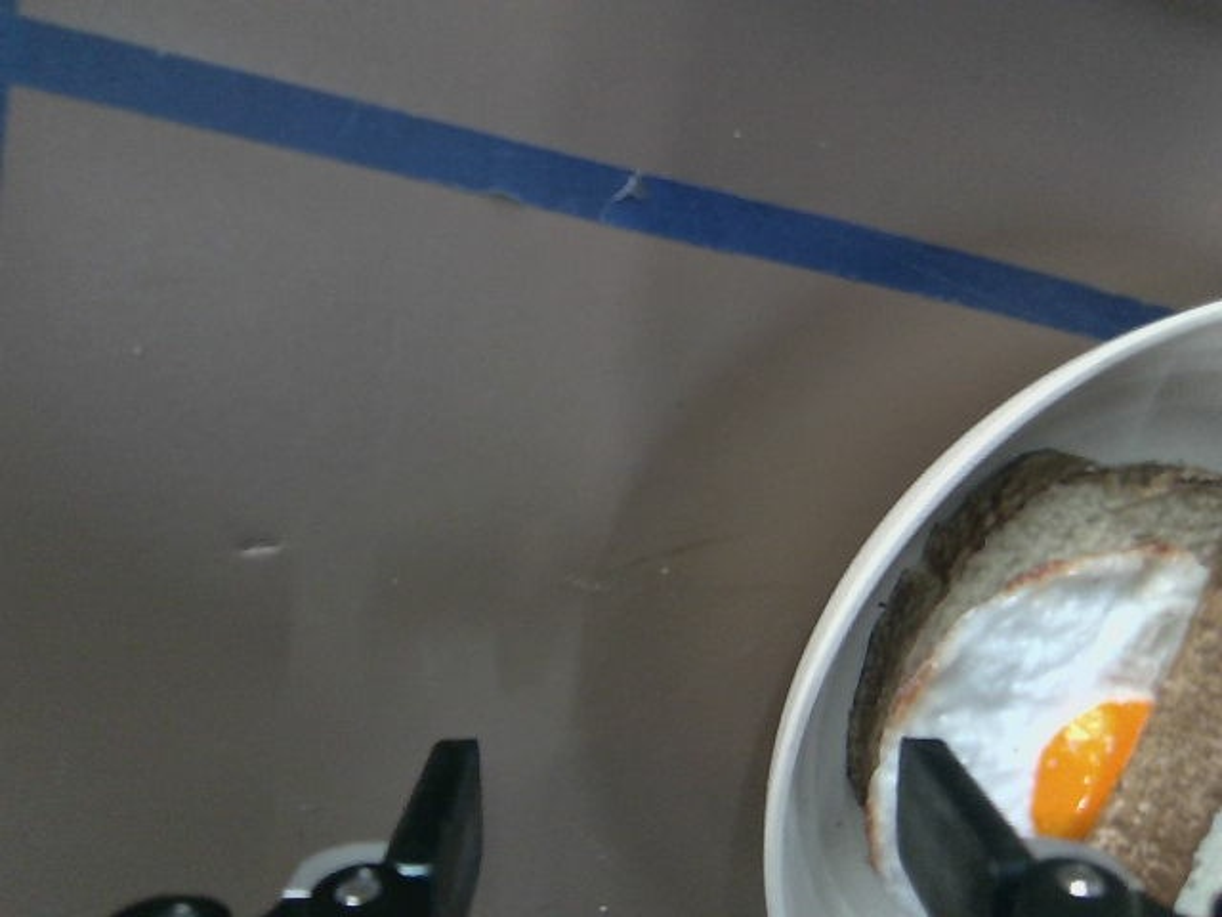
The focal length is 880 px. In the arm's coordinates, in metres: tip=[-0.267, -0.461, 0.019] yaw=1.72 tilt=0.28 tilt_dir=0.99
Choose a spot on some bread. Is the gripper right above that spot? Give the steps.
Bread: pixel (1054, 507)
Where the gripper would land: (651, 706)
Offset right in the image ≈ 0.076 m
Offset up in the image ≈ 0.043 m
Image right, in the arm's axes = (cos(yaw), sin(yaw)) = (cos(1.72), sin(1.72)) = (-0.149, 0.989)
Image up, in the arm's axes = (-sin(yaw), cos(yaw)) = (-0.989, -0.149)
Move = offset right · image right + offset up · image up = 0.076 · (-0.149, 0.989) + 0.043 · (-0.989, -0.149) = (-0.054, 0.069) m
New position = tip + move = (-0.267, -0.461) + (-0.054, 0.069) = (-0.321, -0.392) m
Length of the move = √((-0.054)² + 0.069²) = 0.088 m
Lined up (within 0.02 m)? 0.088 ≥ 0.02, so no
